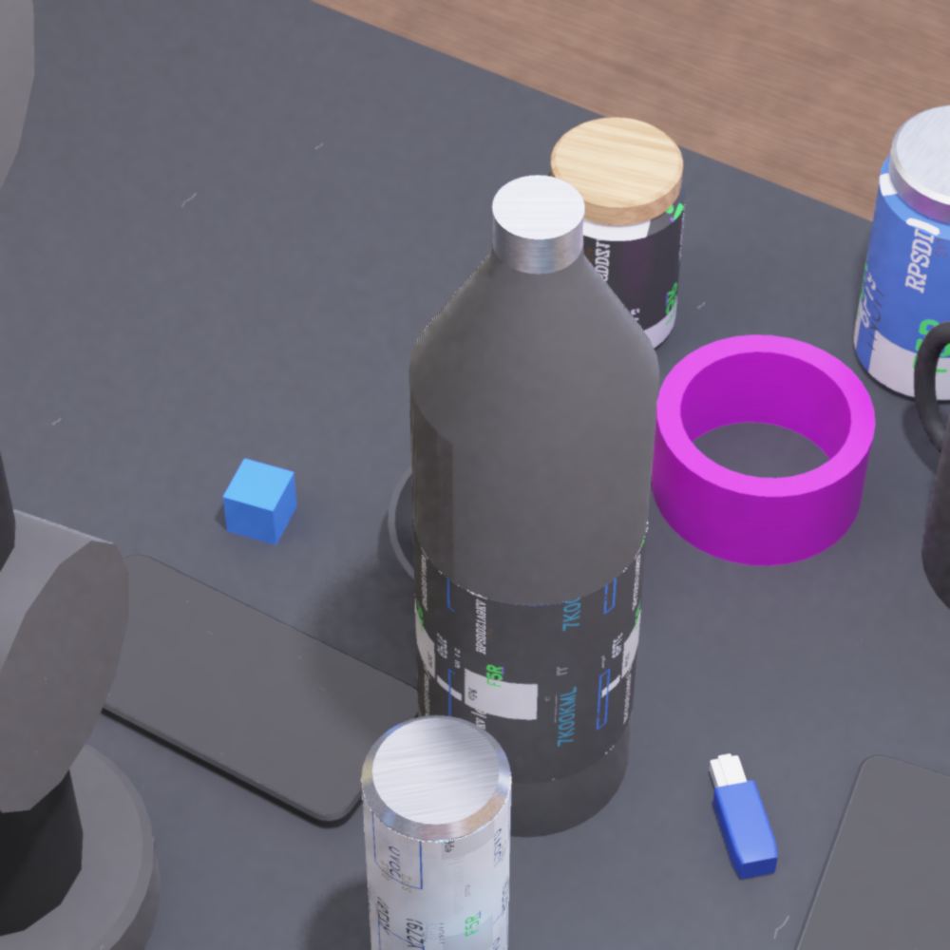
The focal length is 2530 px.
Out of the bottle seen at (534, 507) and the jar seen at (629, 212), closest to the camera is the bottle.
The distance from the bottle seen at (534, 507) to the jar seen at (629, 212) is 11.5 inches.
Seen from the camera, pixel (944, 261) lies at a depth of 44.1 inches.
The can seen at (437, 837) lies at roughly 34.8 inches from the camera.
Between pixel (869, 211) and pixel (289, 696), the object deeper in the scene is pixel (869, 211).
